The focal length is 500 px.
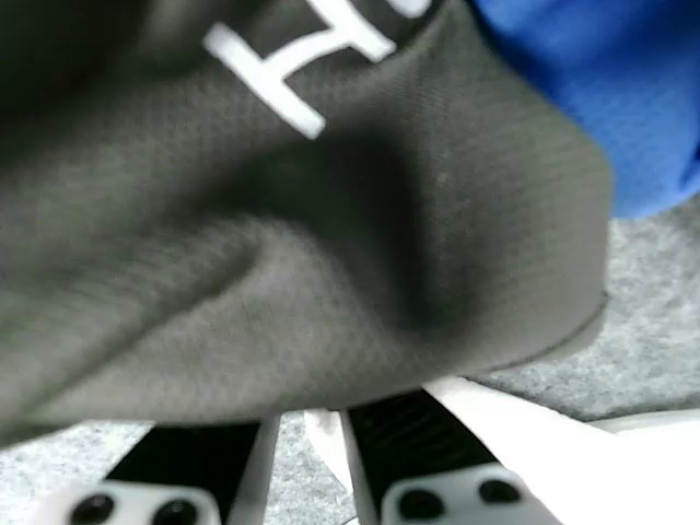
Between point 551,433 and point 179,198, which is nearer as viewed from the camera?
point 179,198

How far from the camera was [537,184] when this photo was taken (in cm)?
6.9

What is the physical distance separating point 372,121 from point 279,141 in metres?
0.01

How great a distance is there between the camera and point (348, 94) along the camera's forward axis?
0.225ft

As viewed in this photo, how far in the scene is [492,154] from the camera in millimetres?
68

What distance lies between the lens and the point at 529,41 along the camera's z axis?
0.07 metres

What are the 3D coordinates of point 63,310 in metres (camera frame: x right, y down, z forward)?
(-0.032, 0.006, 0.058)

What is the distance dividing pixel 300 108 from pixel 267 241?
1.9 centimetres

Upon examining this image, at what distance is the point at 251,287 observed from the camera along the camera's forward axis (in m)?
0.06

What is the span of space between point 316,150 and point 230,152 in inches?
0.48

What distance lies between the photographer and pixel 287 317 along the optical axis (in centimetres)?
6.5

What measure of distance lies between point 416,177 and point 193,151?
30 mm

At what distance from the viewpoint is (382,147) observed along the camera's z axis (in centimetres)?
6.9

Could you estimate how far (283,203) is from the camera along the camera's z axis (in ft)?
0.21

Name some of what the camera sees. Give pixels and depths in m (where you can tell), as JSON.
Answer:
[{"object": "black shirt", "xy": [273, 219], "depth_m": 0.063}, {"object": "blue shirt", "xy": [614, 88]}]

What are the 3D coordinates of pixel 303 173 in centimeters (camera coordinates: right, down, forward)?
(-0.4, -1.1, 6.8)

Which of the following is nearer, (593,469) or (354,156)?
(354,156)
